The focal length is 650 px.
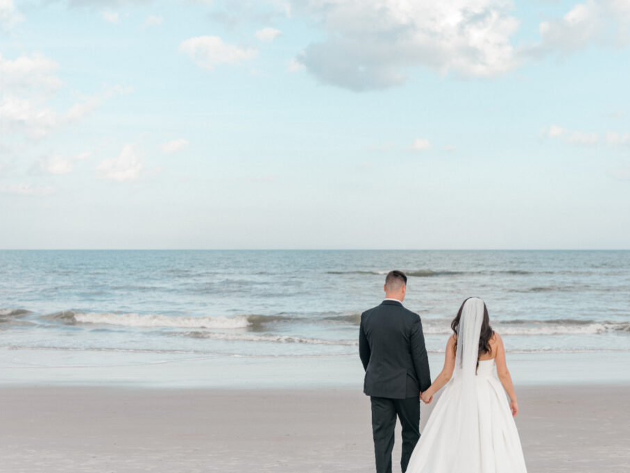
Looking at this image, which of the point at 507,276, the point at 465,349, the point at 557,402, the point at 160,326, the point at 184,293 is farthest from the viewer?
the point at 507,276

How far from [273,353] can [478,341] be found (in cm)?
1045

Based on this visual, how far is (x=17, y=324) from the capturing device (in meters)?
21.3

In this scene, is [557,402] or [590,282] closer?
[557,402]

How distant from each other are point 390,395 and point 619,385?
663cm

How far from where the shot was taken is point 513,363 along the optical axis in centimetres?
1200

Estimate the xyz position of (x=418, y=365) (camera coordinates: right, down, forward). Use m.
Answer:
(0.69, 0.86, 4.37)

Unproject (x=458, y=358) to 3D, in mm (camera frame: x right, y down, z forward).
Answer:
(925, 785, 4200)

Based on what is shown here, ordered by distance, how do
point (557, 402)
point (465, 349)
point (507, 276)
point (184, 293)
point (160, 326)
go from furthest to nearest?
point (507, 276)
point (184, 293)
point (160, 326)
point (557, 402)
point (465, 349)

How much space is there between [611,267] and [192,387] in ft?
198

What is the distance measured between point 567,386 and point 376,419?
19.6 ft

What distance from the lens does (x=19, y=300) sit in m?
31.7

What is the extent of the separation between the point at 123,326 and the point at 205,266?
48.5m

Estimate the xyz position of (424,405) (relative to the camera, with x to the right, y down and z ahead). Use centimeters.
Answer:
(121, 187, 724)

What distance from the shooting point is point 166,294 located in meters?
35.7

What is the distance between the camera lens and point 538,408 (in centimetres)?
809

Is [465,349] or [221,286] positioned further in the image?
[221,286]

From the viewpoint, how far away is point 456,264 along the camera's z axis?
71202 millimetres

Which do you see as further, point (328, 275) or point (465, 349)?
point (328, 275)

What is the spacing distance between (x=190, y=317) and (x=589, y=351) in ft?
45.9

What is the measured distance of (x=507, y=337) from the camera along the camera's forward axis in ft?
55.0

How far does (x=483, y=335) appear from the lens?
13.5 ft

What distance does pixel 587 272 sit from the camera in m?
53.9
